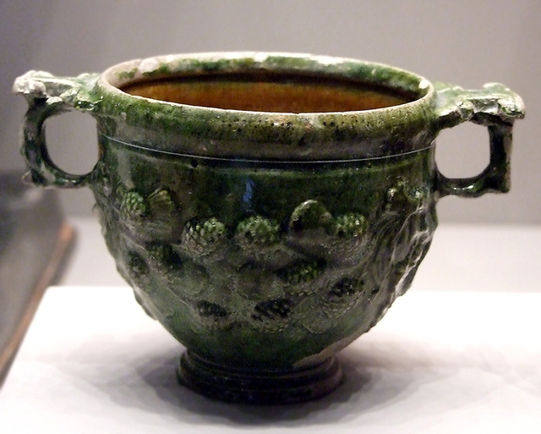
### I'd like the real length of the cup rim near x=269, y=125, please. [centimetres]
9.2 centimeters

### Give the true size of the cup foot along its longest axis. [centimetres]
4.9 centimeters

### Determine whether the green glazed cup near x=268, y=200 is narrower than 6.3 centimeters. Return a boolean.
false

### Please tell me the depth of the green glazed cup near x=268, y=200 as seen from the camera. [centimetres]
35.9 centimeters

### What's the z-distance of the cup handle near x=45, y=107 from the camera, in centimetres?
38.9 centimeters

### How wide must the gripper open to fit around the cup handle near x=45, y=107, in centimetres?
2.1 centimeters

